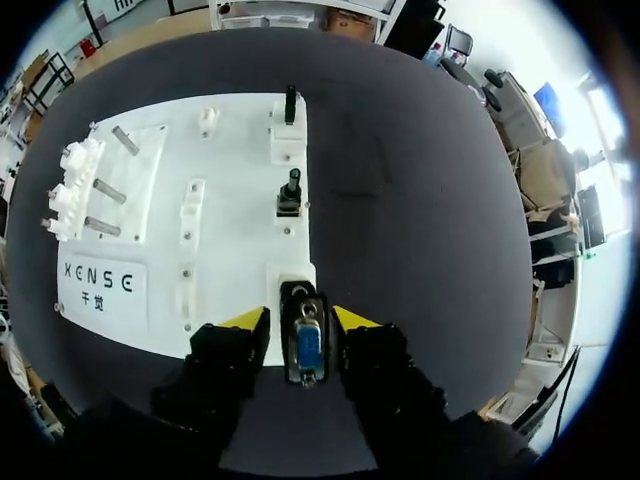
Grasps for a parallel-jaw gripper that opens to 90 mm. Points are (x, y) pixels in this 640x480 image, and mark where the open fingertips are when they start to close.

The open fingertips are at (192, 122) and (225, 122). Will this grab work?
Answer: Yes

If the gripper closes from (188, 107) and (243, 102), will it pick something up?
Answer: No

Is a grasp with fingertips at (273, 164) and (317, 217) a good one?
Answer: Yes

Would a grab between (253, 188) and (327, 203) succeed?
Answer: Yes

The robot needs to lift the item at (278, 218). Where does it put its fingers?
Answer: [[263, 190], [315, 204]]

